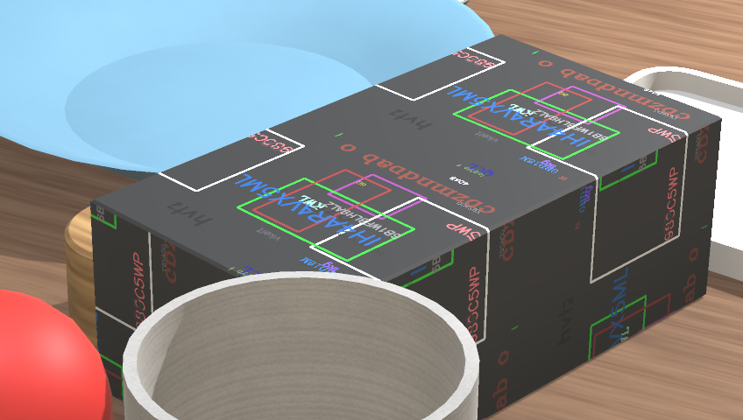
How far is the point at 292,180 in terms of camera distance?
61.9cm

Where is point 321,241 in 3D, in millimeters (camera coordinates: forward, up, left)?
(587, -8, 13)

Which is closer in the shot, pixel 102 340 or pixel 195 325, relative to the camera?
pixel 195 325

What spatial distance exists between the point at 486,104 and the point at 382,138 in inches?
1.53

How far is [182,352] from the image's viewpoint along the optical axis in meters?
0.519

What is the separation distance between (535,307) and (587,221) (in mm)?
28

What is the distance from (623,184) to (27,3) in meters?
0.287

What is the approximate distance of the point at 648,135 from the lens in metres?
0.647

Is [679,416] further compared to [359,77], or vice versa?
[359,77]

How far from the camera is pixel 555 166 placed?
628mm

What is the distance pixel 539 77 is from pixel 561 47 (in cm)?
17.5

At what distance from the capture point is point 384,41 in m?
0.831

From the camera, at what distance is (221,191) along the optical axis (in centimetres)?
61.2

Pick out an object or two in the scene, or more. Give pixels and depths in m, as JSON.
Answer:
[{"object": "plate", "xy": [200, 69], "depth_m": 0.822}]

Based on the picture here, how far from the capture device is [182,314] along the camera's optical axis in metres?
0.515

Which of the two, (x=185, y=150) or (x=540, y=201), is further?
(x=185, y=150)

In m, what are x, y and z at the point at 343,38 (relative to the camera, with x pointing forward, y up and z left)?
(0.839, 0.064, 0.011)

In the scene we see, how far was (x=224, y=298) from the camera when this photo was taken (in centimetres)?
52.2
